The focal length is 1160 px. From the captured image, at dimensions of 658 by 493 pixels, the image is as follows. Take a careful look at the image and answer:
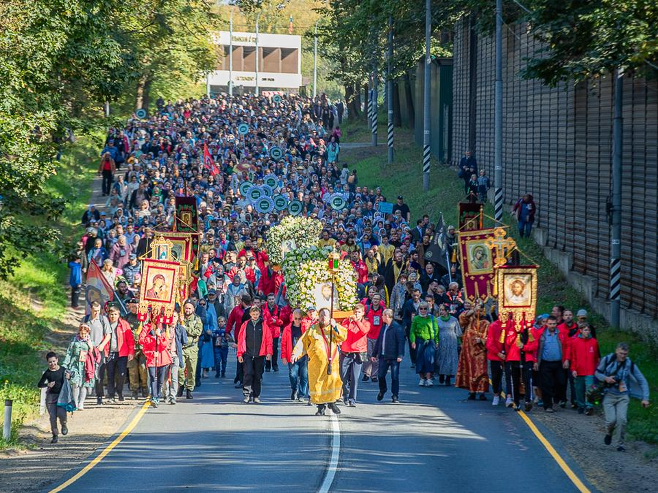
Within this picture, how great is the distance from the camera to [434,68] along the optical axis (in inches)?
2087

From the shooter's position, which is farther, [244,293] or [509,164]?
[509,164]

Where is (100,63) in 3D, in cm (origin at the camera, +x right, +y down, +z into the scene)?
(-517, -415, 2616)

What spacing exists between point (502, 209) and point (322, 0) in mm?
31402

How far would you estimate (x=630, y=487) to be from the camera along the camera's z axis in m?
15.0

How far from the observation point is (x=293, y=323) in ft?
70.5

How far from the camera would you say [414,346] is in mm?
22781

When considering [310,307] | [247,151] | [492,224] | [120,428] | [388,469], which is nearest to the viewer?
[388,469]

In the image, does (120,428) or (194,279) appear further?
(194,279)

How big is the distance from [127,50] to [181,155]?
1038 cm

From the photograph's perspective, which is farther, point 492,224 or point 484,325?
point 492,224

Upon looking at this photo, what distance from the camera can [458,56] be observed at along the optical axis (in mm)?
49438

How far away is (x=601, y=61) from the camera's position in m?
21.8

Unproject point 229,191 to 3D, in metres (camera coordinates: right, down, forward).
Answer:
(-3.51, -1.94, 40.66)

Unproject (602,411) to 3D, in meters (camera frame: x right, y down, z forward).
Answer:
(4.71, 2.84, 19.88)

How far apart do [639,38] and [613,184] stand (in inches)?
270

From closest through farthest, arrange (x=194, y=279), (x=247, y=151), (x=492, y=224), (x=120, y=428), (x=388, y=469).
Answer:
(x=388, y=469), (x=120, y=428), (x=194, y=279), (x=492, y=224), (x=247, y=151)

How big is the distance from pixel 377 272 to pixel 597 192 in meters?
5.82

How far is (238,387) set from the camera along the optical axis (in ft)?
74.0

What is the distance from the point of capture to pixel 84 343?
19.6 meters

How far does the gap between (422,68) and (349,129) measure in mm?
19189

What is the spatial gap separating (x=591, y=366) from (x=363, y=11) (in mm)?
32175

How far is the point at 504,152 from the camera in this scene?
39562mm
